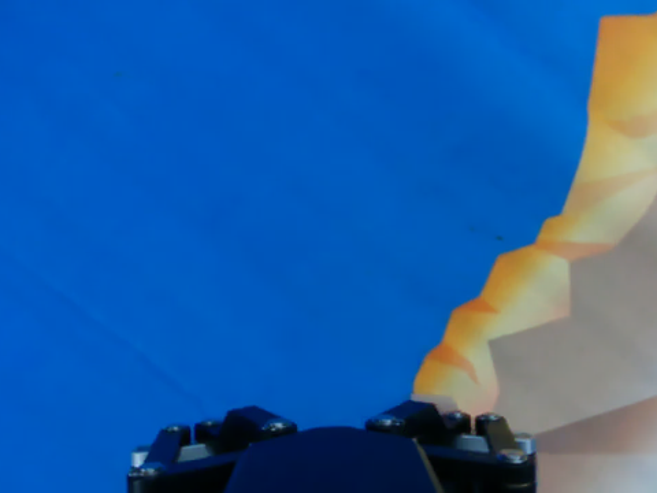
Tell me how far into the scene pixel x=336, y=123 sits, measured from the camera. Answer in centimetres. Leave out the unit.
28.1

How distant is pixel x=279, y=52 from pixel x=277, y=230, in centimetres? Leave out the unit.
8.0

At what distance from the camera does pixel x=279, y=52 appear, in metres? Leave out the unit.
0.279

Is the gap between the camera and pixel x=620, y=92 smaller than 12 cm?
nope

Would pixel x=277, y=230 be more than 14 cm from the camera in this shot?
yep

